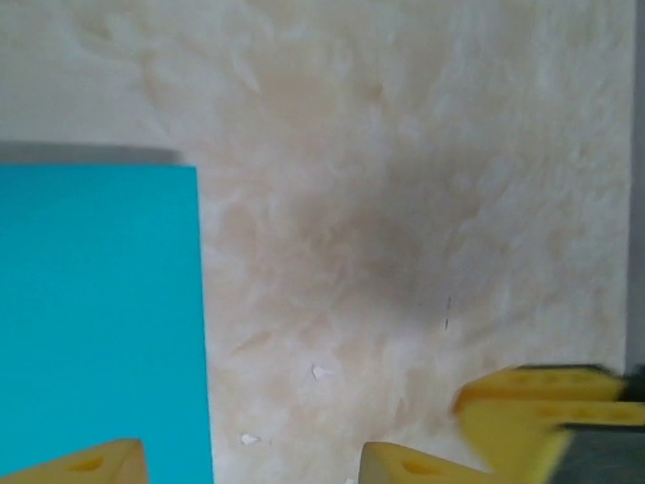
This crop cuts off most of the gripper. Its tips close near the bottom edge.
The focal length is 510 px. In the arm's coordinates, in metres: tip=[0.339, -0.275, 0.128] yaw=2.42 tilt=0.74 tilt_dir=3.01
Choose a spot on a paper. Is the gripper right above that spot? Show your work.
Paper: at (59, 342)
Spot straight below the gripper: (68, 360)
Error right in the image ≈ -0.003 m
Error up in the image ≈ 0.007 m
Image right, in the arm's axes = (cos(yaw), sin(yaw)) = (cos(2.42), sin(2.42)) = (-0.751, 0.661)
Image up, in the arm's axes = (-sin(yaw), cos(yaw)) = (-0.661, -0.751)
Move = error right × image right + error up × image up = -0.003 × (-0.751, 0.661) + 0.007 × (-0.661, -0.751) = (-0.002, -0.007) m
New position = tip + move = (0.339, -0.275) + (-0.002, -0.007) = (0.337, -0.282) m
Distance to move = √((-0.002)² + (-0.007)²) = 0.007 m
Lined up (within 0.02 m)? 0.007 < 0.02, so yes
